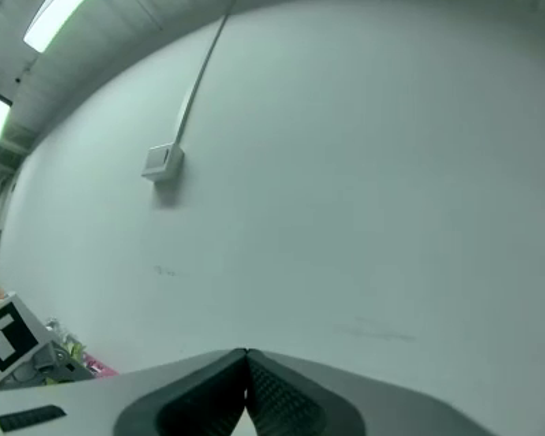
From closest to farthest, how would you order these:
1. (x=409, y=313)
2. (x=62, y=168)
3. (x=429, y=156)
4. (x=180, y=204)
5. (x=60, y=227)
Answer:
(x=409, y=313)
(x=429, y=156)
(x=180, y=204)
(x=60, y=227)
(x=62, y=168)

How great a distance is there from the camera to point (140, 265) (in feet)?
1.366

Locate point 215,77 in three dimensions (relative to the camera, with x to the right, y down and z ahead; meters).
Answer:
(-0.161, -0.434, 0.567)

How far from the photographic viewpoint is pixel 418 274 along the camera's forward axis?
27.5cm

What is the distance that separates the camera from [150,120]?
59.9cm

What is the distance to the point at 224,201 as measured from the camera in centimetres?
40.5

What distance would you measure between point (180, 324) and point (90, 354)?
1.265 ft

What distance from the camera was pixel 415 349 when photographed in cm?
23.7

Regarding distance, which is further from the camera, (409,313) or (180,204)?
(180,204)

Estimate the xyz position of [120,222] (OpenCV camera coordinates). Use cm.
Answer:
(-41.9, -0.1, 48.6)

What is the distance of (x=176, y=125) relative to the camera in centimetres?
52.6

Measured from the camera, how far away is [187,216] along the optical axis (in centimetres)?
42.0

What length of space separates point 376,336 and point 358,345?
0.029 metres

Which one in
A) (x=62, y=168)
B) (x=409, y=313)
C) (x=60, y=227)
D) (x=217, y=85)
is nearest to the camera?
(x=409, y=313)

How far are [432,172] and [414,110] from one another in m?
0.145

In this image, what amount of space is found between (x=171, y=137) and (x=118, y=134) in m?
0.350

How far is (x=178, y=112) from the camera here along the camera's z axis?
1.837 ft

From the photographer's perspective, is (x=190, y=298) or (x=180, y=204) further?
(x=180, y=204)

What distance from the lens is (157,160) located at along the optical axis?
17.52 inches

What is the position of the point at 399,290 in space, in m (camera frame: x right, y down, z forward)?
(0.193, 0.101, 0.275)

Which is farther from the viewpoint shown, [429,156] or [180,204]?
[180,204]

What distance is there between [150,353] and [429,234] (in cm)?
57.6
